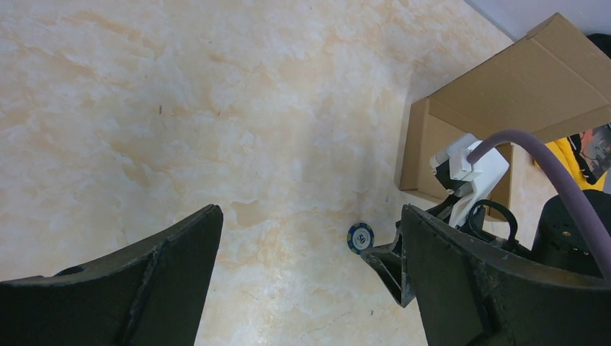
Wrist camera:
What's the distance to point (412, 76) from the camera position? Estimated at 46.4cm.
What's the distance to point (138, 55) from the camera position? Estimated at 29.7cm.
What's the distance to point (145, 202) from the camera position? Estimated at 28.7cm.
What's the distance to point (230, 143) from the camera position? Estimated at 32.9cm.
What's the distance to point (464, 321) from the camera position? Estimated at 8.8cm.
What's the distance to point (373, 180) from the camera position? Estimated at 41.0cm.
